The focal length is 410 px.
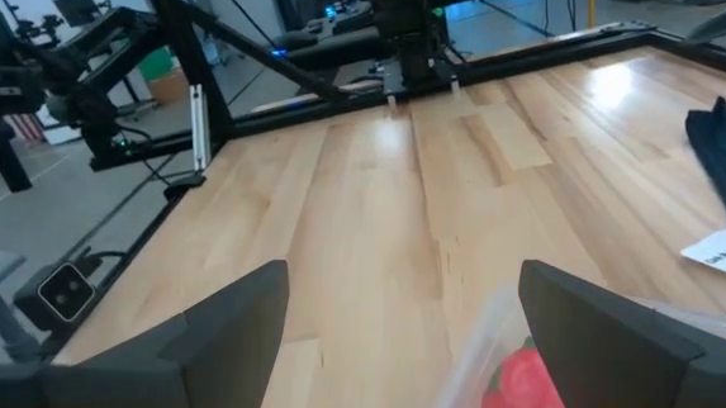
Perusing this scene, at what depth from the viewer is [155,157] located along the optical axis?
2.537ft

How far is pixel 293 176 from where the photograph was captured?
545 mm

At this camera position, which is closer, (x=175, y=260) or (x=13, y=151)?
(x=175, y=260)

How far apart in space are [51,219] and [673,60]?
10.040 feet

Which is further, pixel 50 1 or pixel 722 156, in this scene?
pixel 50 1

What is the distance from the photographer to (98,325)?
37.6cm

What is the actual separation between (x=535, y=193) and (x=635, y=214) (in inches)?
3.28

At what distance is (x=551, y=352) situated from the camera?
0.091 meters

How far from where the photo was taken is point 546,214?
1.139 ft

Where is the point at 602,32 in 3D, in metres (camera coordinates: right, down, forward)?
(0.412, -0.295, 0.690)

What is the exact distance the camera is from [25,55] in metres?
0.658

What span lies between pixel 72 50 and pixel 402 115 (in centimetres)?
58.5

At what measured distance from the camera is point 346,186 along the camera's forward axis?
0.483m

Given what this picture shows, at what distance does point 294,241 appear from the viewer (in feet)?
1.355

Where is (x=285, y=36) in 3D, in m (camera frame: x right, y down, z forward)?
(-0.191, -0.416, 1.017)

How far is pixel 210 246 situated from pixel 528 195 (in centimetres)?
33.1

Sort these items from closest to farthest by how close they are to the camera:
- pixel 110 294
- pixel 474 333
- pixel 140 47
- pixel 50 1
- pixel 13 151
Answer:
pixel 474 333 < pixel 110 294 < pixel 13 151 < pixel 140 47 < pixel 50 1

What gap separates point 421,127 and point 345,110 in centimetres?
18.3

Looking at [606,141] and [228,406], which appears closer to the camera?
[228,406]

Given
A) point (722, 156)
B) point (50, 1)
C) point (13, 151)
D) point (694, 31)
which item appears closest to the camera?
point (722, 156)

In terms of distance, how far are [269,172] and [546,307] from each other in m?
0.520

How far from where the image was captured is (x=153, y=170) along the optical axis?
0.715m

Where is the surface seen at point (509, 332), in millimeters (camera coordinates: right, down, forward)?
(93, 81, 256)
